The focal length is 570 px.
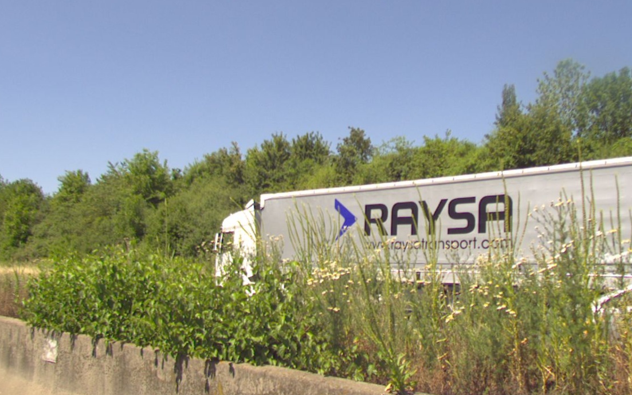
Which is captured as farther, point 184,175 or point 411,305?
point 184,175

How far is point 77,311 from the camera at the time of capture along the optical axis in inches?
191

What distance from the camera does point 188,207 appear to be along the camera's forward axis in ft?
143

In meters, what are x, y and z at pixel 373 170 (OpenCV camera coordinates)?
(3.35, -1.48, 33.44)

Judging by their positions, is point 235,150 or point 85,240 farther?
point 85,240

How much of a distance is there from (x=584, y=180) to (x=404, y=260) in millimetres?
1148

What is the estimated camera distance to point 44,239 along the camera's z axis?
58.3 meters

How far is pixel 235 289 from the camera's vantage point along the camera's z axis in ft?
12.1

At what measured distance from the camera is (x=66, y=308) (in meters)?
4.97

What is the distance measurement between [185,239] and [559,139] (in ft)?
82.5

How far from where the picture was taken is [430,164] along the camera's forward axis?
3214cm

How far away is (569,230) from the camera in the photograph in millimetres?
2954

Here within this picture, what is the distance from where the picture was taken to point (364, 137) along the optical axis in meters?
36.5

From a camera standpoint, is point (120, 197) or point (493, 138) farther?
point (120, 197)

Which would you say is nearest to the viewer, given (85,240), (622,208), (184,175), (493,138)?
(622,208)

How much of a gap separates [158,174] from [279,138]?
56.7 feet

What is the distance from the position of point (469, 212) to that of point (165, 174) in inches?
1816

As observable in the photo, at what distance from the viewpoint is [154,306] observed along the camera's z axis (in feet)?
14.5

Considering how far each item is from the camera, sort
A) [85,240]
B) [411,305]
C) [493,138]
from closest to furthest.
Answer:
[411,305]
[493,138]
[85,240]

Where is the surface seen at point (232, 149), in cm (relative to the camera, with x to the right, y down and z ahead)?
(-663, -368, 4577)

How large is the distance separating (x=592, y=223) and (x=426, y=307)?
4.80 feet

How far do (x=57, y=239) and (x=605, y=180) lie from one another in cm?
6167

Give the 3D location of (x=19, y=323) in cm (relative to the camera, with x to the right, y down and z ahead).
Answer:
(-277, 115, 526)
